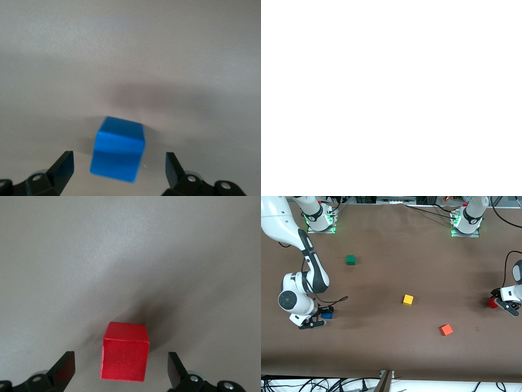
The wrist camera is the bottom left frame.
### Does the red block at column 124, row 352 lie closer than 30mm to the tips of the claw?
Yes.

